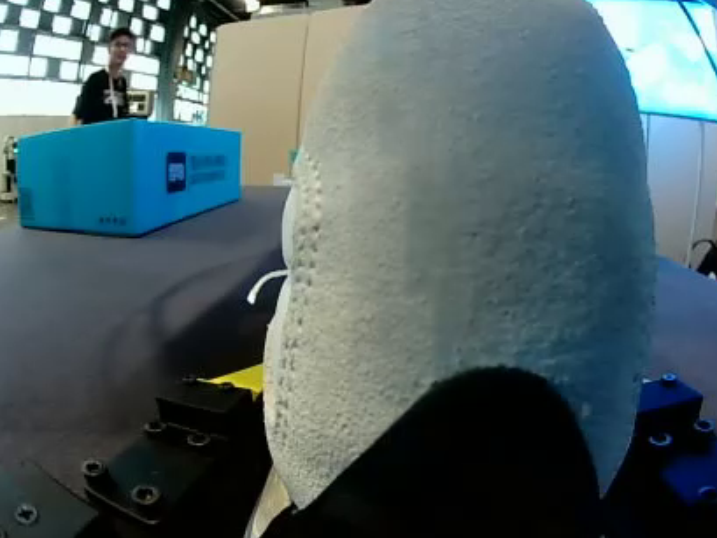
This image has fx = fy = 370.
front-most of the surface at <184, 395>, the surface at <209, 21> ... The surface at <184, 395>.
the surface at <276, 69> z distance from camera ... 2287 millimeters.
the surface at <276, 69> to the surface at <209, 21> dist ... 4969 millimeters.
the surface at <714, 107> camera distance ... 976 millimeters.
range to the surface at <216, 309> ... 233 millimeters.
